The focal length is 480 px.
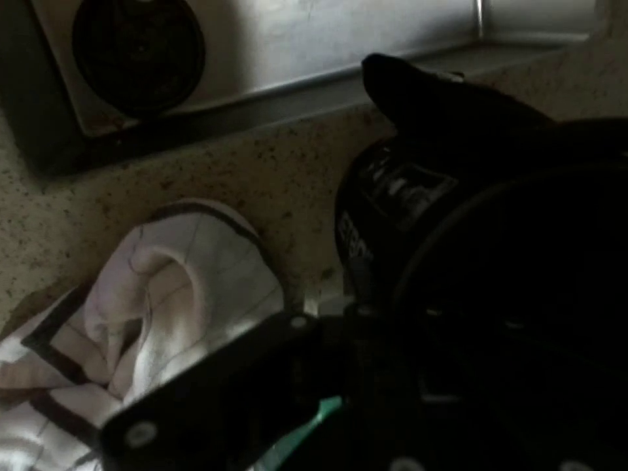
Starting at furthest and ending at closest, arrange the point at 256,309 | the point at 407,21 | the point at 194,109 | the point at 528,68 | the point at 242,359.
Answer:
1. the point at 407,21
2. the point at 194,109
3. the point at 528,68
4. the point at 256,309
5. the point at 242,359

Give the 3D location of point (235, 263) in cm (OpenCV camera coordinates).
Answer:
(-4.7, 1.7, 28.7)

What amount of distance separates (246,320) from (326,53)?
0.276 meters

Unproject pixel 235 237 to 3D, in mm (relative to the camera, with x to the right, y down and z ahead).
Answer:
(-48, 1, 291)

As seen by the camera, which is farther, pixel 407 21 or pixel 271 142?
pixel 407 21

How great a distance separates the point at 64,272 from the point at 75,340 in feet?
0.148

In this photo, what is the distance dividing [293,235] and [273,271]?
0.031 meters

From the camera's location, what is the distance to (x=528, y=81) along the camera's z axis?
0.339 meters

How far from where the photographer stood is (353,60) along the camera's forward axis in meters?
0.456

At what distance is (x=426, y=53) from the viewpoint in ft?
1.542

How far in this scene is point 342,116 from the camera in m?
0.312

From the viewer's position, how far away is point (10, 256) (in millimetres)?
287

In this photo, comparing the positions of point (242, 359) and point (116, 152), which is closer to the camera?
point (242, 359)

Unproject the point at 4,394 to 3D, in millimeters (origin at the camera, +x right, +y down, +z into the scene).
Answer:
(-210, 108, 313)

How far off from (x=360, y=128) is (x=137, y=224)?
0.158m

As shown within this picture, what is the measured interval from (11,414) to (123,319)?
11.1 centimetres

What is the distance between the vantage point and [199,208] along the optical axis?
29.2cm

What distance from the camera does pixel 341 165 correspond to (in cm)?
32.3

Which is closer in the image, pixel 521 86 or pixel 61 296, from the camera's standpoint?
pixel 61 296

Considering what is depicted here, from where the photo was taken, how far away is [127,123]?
1.363 feet

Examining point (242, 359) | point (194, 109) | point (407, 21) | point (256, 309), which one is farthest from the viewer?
point (407, 21)

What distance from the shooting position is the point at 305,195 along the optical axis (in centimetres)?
32.4

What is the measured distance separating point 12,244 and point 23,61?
12.8 centimetres
